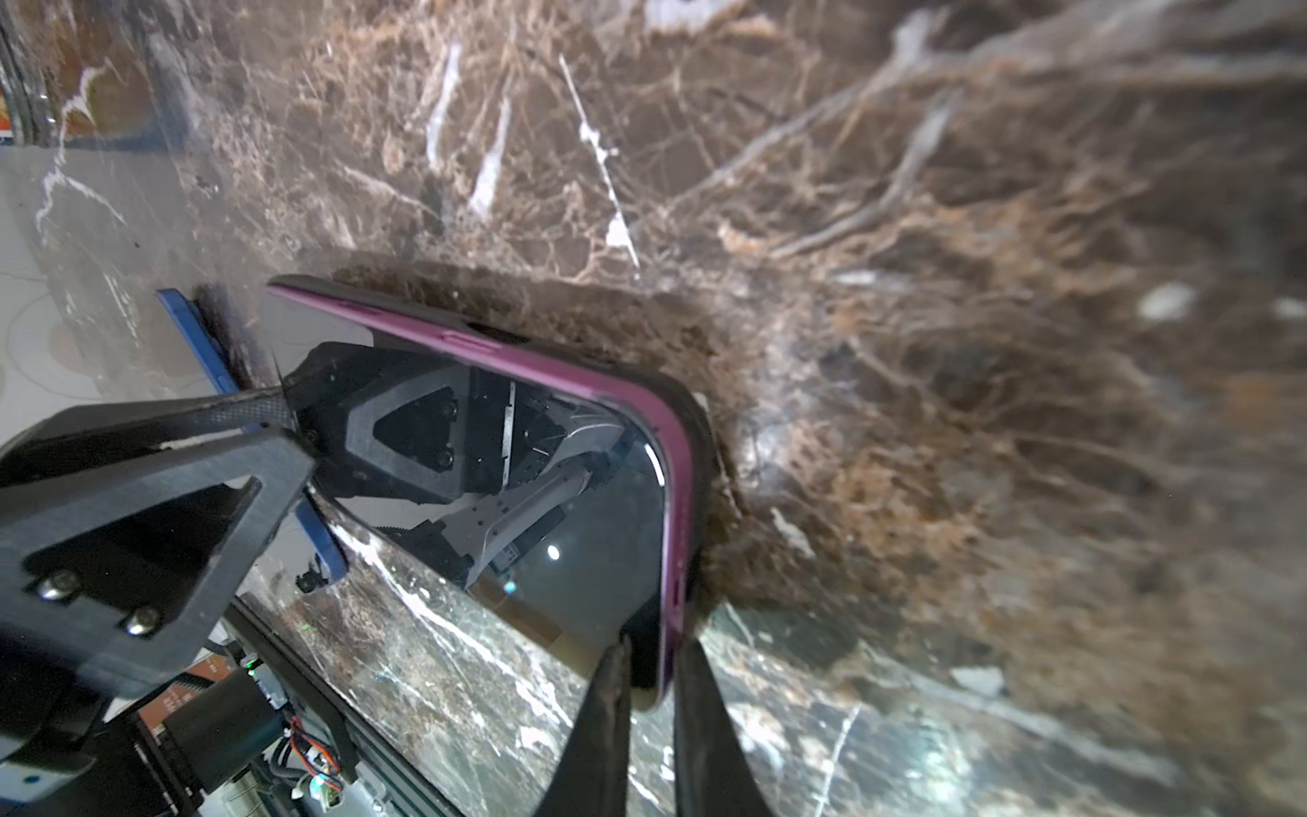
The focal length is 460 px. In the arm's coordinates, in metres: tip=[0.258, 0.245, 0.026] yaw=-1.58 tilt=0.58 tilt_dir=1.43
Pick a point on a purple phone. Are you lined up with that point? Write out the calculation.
Purple phone: at (524, 461)
Going straight down, the gripper lands at: (648, 666)
Offset right in the image ≈ -0.031 m
Offset up in the image ≈ 0.036 m
Image right, in the arm's axes = (cos(yaw), sin(yaw)) = (cos(-1.58), sin(-1.58)) = (-0.009, -1.000)
Image up, in the arm's axes = (-sin(yaw), cos(yaw)) = (1.000, -0.009)
Move = offset right · image right + offset up · image up = -0.031 · (-0.009, -1.000) + 0.036 · (1.000, -0.009) = (0.036, 0.031) m
New position = tip + move = (0.258, 0.245) + (0.036, 0.031) = (0.294, 0.276) m
Length of the move = √(0.036² + 0.031²) = 0.048 m
Lined up (within 0.02 m)? 0.048 ≥ 0.02, so no
